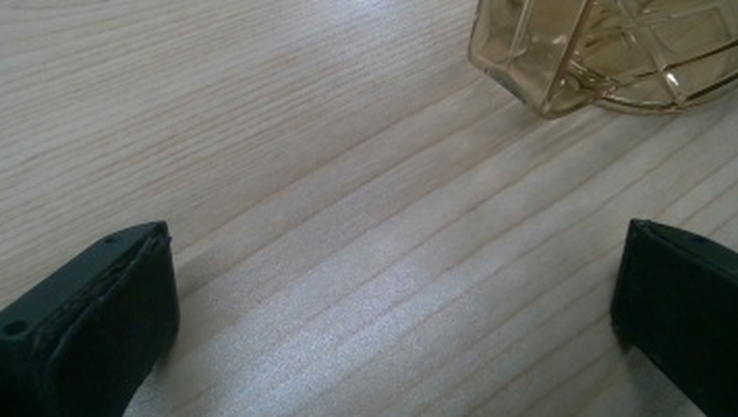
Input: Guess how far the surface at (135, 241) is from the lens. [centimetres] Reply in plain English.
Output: The distance between the lens and the surface at (135, 241) is 7.2 cm.
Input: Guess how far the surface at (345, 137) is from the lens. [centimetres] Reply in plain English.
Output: The distance between the lens and the surface at (345, 137) is 12.1 cm.
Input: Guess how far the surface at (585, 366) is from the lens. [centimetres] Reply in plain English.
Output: The distance between the lens and the surface at (585, 366) is 9.9 cm.
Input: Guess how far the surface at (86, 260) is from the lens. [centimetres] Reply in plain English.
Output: The distance between the lens and the surface at (86, 260) is 6.6 cm.
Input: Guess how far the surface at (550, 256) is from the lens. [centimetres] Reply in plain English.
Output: The distance between the lens and the surface at (550, 256) is 10.9 cm.
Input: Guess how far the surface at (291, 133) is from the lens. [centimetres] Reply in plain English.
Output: The distance between the lens and the surface at (291, 133) is 12.1 cm.
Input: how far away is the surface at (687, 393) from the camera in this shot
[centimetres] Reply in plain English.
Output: The distance from the camera to the surface at (687, 393) is 7.7 cm.
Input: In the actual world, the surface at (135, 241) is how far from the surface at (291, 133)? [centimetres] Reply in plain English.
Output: A string stretched from the surface at (135, 241) to the surface at (291, 133) would measure 5.8 cm.
